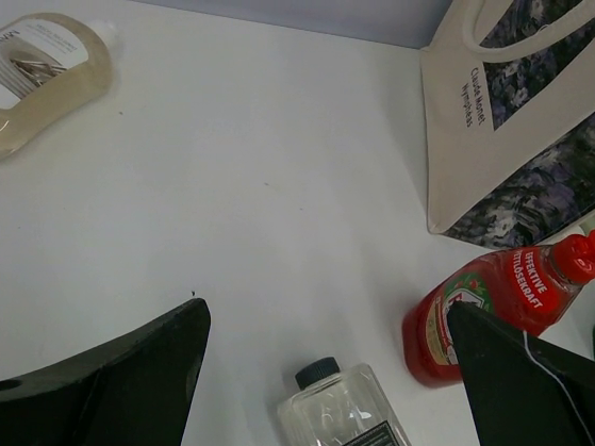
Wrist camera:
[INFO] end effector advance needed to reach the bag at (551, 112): 10.2 inches
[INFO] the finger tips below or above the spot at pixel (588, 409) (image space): above
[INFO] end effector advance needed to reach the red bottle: 3.2 inches
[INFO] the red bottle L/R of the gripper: right
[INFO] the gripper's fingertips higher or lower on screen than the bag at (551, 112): lower
